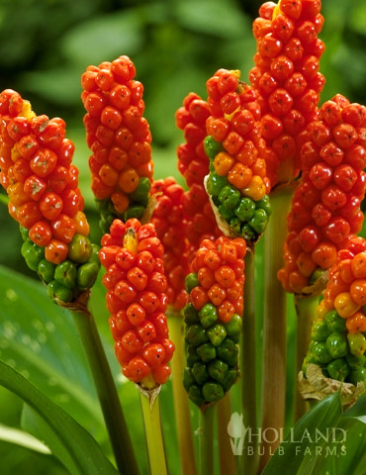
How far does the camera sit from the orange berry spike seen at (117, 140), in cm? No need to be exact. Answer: 39 cm
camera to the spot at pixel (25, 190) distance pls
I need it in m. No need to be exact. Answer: 0.37 m
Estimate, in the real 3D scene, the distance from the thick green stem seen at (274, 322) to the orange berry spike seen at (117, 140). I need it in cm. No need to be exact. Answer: 9 cm
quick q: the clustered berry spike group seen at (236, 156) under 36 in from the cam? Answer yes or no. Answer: yes
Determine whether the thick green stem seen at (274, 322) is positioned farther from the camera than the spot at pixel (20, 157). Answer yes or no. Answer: yes
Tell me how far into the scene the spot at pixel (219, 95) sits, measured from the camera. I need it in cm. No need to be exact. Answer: 37 cm
